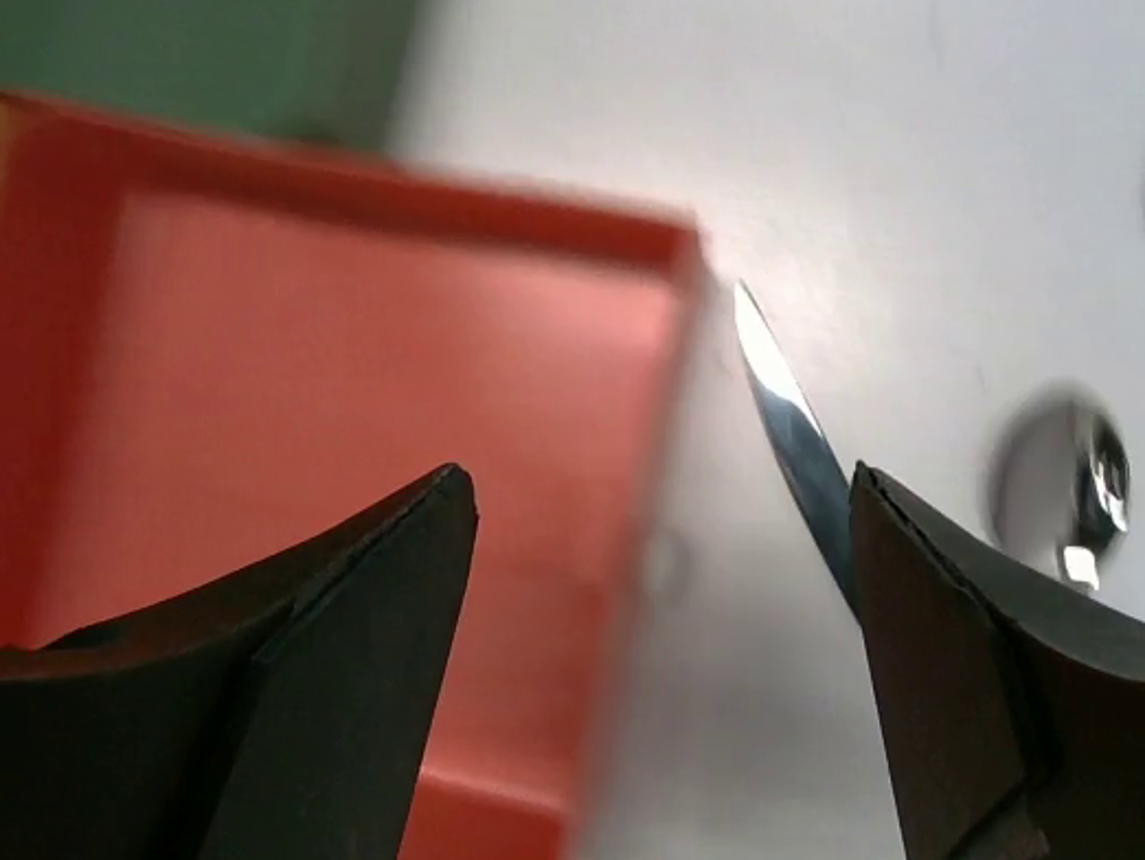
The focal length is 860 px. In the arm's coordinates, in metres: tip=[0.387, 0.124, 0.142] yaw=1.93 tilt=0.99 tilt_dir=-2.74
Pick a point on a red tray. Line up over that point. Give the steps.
Red tray: at (248, 336)
Where the gripper would land: (703, 483)
Error right in the image ≈ -0.150 m
Error up in the image ≈ 0.045 m
Image right, in the arm's axes = (cos(yaw), sin(yaw)) = (cos(1.93), sin(1.93)) = (-0.352, 0.936)
Image up, in the arm's axes = (-sin(yaw), cos(yaw)) = (-0.936, -0.352)
Move = error right × image right + error up × image up = -0.150 × (-0.352, 0.936) + 0.045 × (-0.936, -0.352) = (0.011, -0.156) m
Goal = tip + move = (0.387, 0.124) + (0.011, -0.156) = (0.398, -0.032) m
Length of the move = √(0.011² + (-0.156)²) = 0.156 m
Lined up before the move (within 0.02 m)? 0.156 ≥ 0.02, so no
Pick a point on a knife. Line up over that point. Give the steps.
Knife: at (819, 488)
Where the gripper would land: (703, 483)
Error right in the image ≈ 0.036 m
Error up in the image ≈ -0.002 m
Image right, in the arm's axes = (cos(yaw), sin(yaw)) = (cos(1.93), sin(1.93)) = (-0.352, 0.936)
Image up, in the arm's axes = (-sin(yaw), cos(yaw)) = (-0.936, -0.352)
Move = error right × image right + error up × image up = 0.036 × (-0.352, 0.936) + (-0.002) × (-0.936, -0.352) = (-0.011, 0.034) m
Goal = tip + move = (0.387, 0.124) + (-0.011, 0.034) = (0.376, 0.158) m
Length of the move = √((-0.011)² + 0.034²) = 0.036 m
Lined up before the move (within 0.02 m)? 0.036 ≥ 0.02, so no
